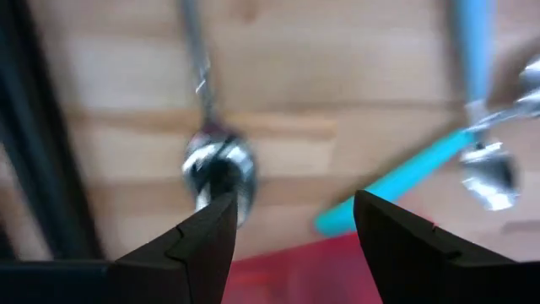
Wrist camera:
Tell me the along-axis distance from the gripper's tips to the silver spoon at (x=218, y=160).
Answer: 4 centimetres
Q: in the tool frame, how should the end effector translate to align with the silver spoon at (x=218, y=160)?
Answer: 4 centimetres to the left, 0 centimetres up
